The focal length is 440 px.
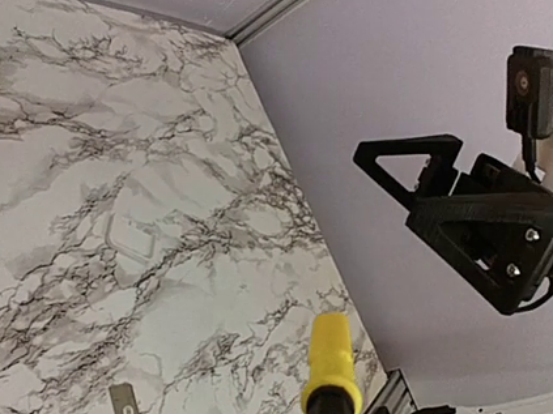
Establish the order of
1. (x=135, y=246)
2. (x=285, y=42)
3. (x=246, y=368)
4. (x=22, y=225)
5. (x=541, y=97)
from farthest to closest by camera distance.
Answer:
(x=285, y=42) > (x=246, y=368) > (x=135, y=246) > (x=22, y=225) > (x=541, y=97)

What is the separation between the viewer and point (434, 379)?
72.7 cm

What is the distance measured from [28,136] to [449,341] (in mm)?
705

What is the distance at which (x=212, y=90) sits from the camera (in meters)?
0.70

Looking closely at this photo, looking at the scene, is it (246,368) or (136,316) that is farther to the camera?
(246,368)

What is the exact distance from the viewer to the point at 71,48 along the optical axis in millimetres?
488

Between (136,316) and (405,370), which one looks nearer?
(136,316)

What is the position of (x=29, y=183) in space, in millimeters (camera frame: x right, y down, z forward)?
(-237, -25, 380)

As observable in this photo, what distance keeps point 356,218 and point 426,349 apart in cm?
27.0

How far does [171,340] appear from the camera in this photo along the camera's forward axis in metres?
0.43

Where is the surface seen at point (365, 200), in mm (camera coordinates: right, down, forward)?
(155, -12, 764)

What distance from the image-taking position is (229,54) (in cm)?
79.0

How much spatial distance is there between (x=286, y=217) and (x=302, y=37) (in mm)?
352

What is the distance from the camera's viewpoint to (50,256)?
0.37 m

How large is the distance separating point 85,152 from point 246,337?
0.28m

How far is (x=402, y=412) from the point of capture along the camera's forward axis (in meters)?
0.71

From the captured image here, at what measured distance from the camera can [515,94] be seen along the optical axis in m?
0.23
